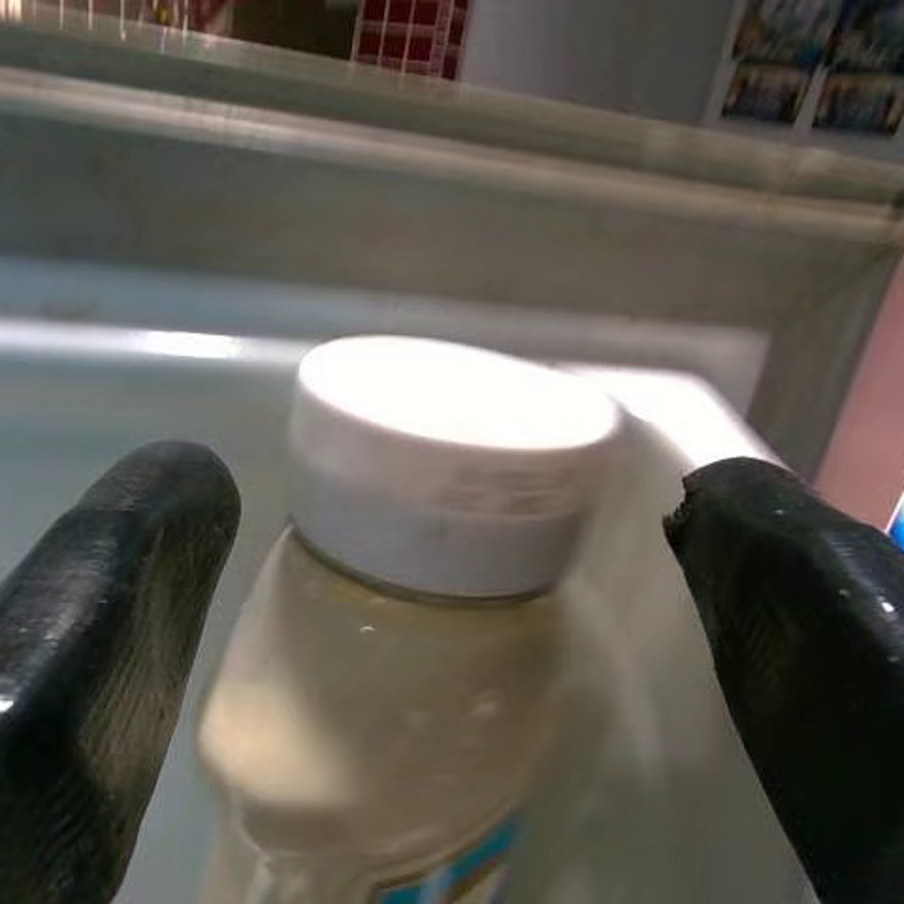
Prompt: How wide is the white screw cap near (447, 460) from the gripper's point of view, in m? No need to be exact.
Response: Approximately 0.04 m

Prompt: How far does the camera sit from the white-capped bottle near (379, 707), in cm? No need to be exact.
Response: Approximately 9 cm

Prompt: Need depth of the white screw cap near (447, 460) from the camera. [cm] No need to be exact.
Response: Approximately 8 cm

